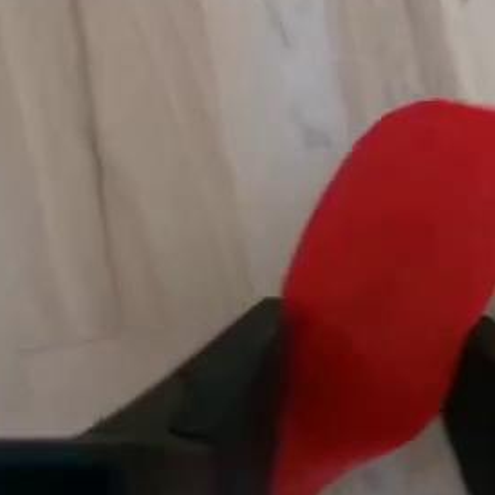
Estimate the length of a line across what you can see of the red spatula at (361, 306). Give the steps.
Physical size: about 3.1 cm
Edge pixels: (289, 274), (459, 351)
Size in pixels = sqrt((459 - 289)^2 + (351 - 274)^2) = 187 px
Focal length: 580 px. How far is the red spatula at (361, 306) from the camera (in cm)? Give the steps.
Depth = focal length * physical size / size in pixels = 580 * 3.1 / 187 = 9.6 cm
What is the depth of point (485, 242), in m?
0.095
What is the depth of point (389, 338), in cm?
9.6
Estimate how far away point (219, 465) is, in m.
0.057
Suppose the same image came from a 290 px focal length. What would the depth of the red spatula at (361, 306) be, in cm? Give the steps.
Depth = focal length * physical size / size in pixels = 290 * 3.1 / 187 = 4.8 cm
